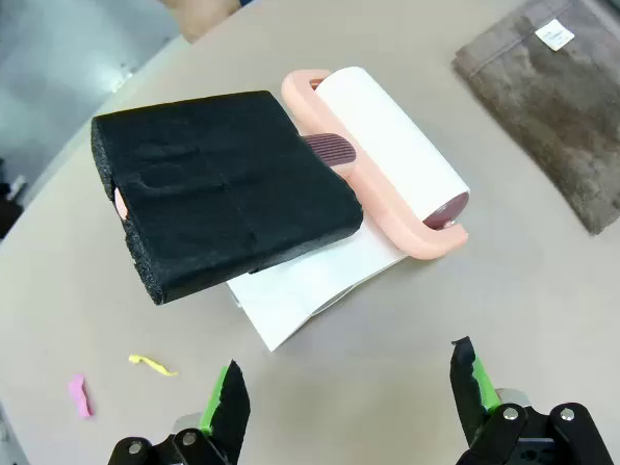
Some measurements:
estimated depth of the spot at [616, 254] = 8.1 inches
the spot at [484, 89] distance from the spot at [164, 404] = 12.9 inches
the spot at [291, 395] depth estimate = 9.2 inches
